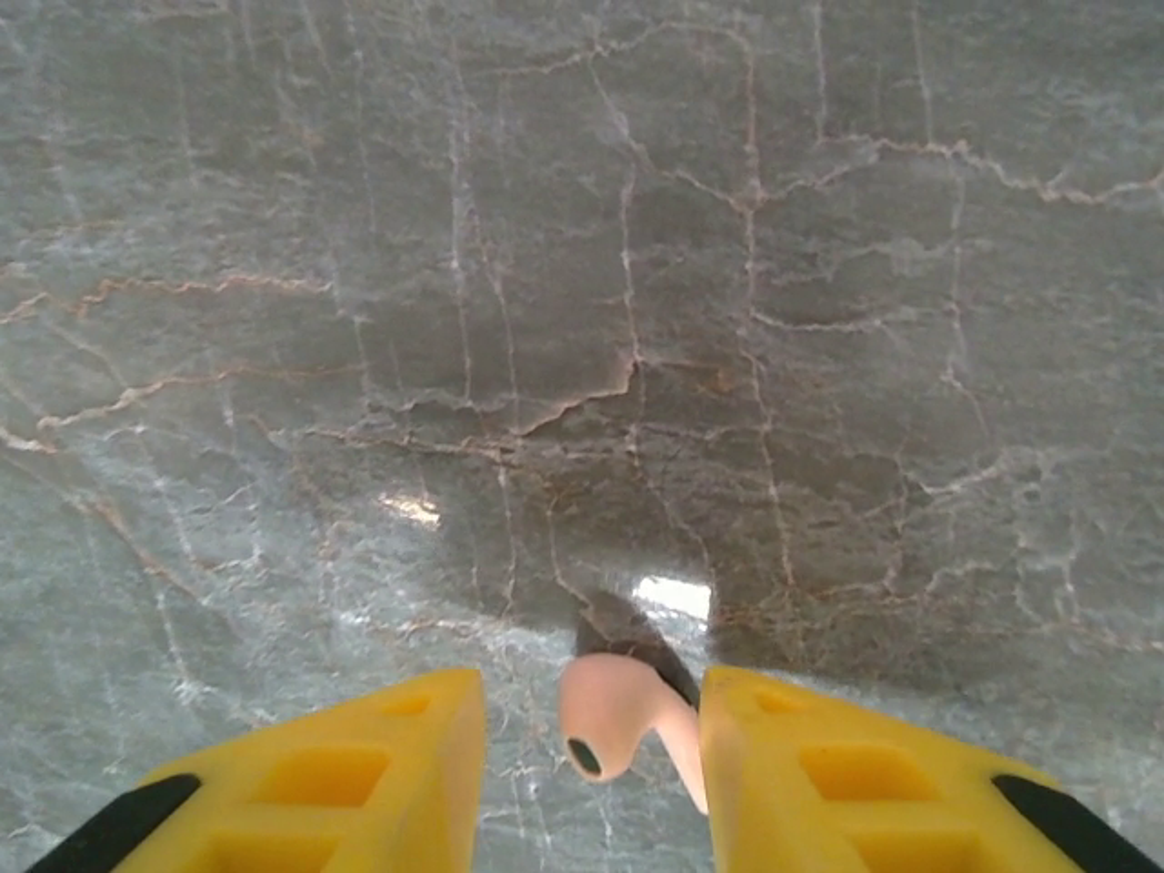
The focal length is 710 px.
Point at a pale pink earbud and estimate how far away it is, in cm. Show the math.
Pixel: (612, 695)
Edges: (626, 770), (655, 671)
Size in the image = √((655 − 626)² + (770 − 671)²) = 103 px
Actual size ≈ 1.4 cm
Depth = focal length × actual size ÷ size in the image = 710 × 1.4 ÷ 103 = 9.7 cm
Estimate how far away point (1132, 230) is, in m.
0.074
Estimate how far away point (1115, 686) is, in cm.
9.0
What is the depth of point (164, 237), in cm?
9.7
